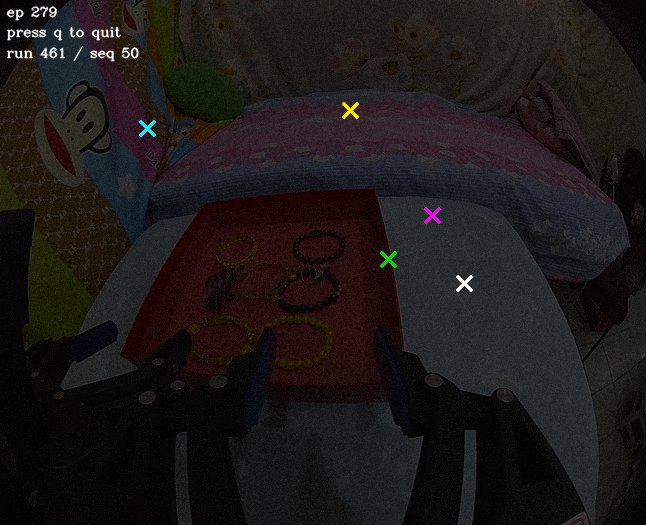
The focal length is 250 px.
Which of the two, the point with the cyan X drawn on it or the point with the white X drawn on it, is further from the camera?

point with the cyan X drawn on it

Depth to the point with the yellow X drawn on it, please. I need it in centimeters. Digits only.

69.6

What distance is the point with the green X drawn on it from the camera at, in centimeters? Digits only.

21.5

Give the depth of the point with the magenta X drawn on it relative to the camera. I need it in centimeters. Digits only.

32.9

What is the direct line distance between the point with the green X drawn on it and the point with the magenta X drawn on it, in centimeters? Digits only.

16.6

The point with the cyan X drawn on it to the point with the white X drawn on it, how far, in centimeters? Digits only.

72.0

